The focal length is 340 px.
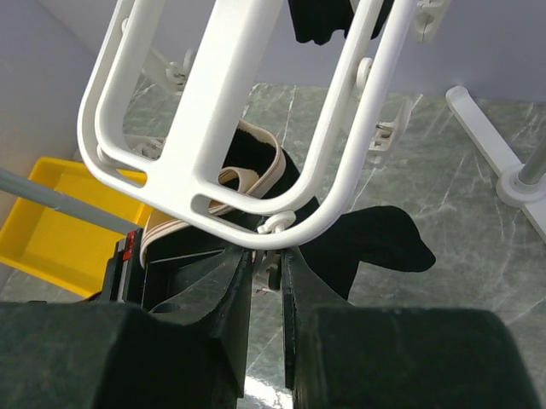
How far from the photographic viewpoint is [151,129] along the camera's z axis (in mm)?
779

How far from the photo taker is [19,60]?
722 mm

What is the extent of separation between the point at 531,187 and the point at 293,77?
44.4cm

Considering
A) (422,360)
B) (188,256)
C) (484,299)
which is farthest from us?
(484,299)

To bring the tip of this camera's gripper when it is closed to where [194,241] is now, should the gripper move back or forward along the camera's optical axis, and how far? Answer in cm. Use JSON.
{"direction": "forward", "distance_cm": 5.8}

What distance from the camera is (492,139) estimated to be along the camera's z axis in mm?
494

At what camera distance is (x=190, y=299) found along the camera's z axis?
0.263 ft

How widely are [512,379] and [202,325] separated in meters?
0.042

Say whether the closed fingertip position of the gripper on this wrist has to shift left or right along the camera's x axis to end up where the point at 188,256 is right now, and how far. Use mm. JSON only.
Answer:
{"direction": "left", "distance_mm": 49}

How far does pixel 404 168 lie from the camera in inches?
21.41

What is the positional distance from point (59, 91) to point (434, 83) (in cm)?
83.5

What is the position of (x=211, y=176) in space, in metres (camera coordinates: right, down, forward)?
(-0.028, -0.011, 0.137)

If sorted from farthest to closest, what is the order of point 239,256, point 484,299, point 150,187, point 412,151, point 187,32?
point 187,32 → point 412,151 → point 484,299 → point 150,187 → point 239,256

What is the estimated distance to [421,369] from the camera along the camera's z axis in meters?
0.030

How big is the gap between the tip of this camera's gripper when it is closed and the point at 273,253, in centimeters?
1.0

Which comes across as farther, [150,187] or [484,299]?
[484,299]

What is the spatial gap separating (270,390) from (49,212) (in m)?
0.665

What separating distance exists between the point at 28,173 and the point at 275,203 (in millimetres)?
888

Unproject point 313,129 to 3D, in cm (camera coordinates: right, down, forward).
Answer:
(6.4, -13.7, 62.8)

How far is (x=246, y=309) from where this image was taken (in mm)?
110

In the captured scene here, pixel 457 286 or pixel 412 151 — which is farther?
pixel 412 151

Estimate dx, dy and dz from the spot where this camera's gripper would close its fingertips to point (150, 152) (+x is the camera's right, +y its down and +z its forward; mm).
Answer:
(-56, -43, 11)

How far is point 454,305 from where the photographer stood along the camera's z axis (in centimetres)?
45.4

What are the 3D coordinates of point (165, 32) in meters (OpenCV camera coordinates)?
(-0.236, -0.352, 0.687)

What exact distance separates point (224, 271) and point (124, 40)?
12.3cm

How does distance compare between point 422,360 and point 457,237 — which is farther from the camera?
point 457,237

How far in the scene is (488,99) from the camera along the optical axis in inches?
21.15
